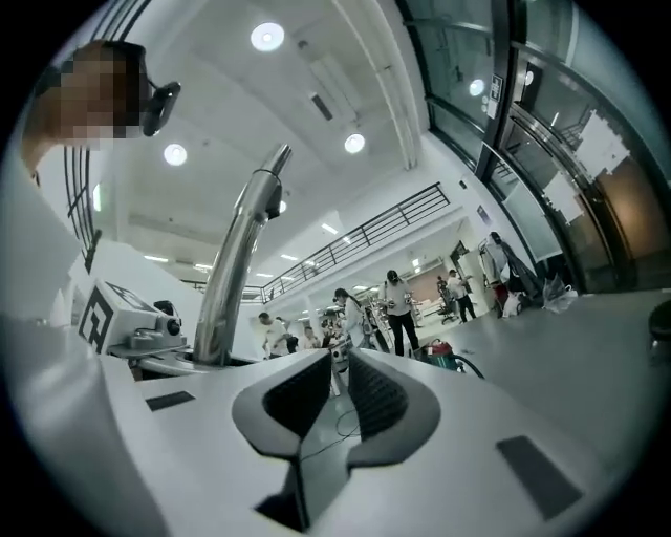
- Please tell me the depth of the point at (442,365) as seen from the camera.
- about 1.54 m
